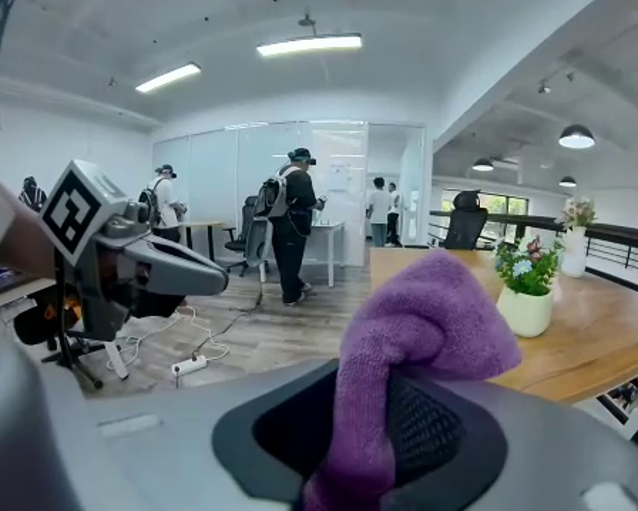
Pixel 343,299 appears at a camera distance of 226.1 centimetres.
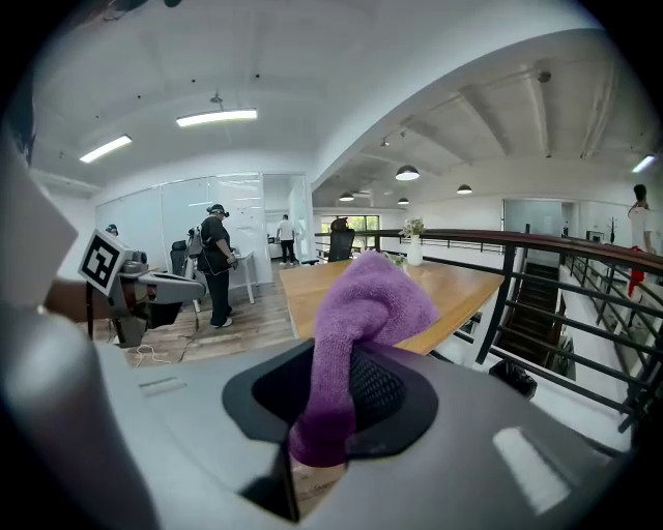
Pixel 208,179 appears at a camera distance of 251.2 centimetres.
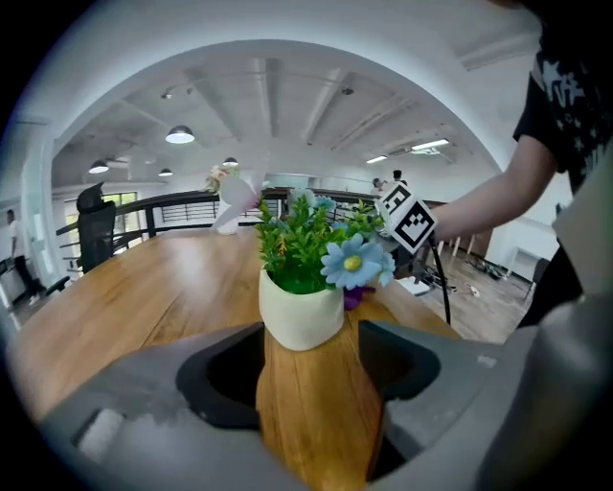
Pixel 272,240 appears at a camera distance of 15.5 centimetres.
